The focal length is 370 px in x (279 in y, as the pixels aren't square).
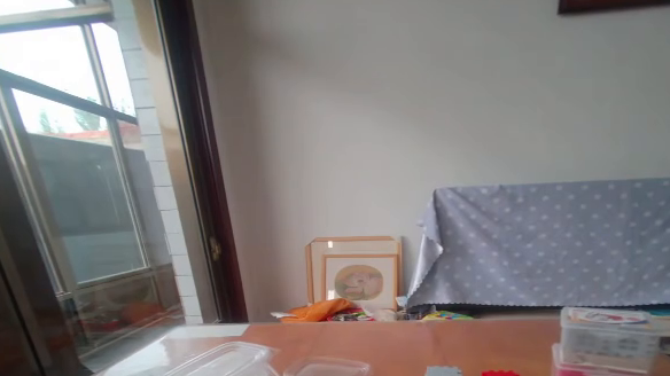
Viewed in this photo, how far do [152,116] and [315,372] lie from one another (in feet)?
5.265

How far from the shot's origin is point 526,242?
1.527 m

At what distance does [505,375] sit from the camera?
17.52 inches

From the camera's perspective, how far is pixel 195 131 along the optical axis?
1702 mm

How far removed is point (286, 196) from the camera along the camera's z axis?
196.7 centimetres

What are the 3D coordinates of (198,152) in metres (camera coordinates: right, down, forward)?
(-0.562, -0.171, 1.702)

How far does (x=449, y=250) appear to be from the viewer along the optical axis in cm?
155.9

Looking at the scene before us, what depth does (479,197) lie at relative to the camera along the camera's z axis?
1552 mm

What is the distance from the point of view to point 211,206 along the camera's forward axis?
5.559 ft

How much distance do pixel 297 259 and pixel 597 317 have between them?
62.26 inches

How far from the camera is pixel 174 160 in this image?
5.670ft

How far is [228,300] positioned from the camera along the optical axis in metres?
1.709

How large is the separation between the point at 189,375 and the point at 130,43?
5.694ft

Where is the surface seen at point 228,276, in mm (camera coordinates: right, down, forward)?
(-513, 550, 1702)

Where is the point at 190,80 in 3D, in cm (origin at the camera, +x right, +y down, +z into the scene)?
(-55.4, -51.2, 171.7)
